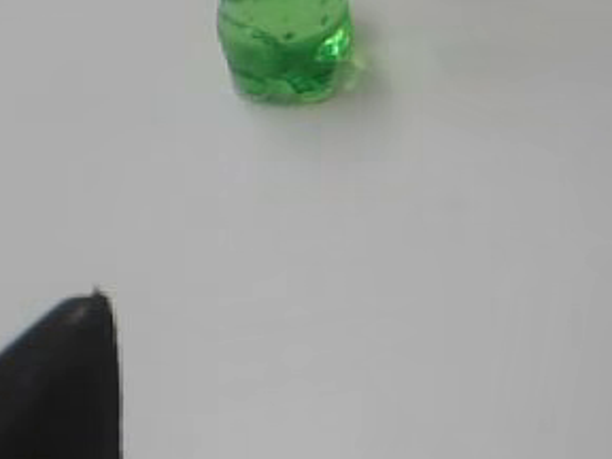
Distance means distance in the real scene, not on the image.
### Measure the straight-line distance from pixel (343, 375) to pixel (5, 375).
About 12.3 inches

### Need the closer of pixel (5, 375) and pixel (343, 375) to the camera.
Pixel (5, 375)

### Could you estimate how far pixel (383, 453) is from the camera?
About 15.2 inches

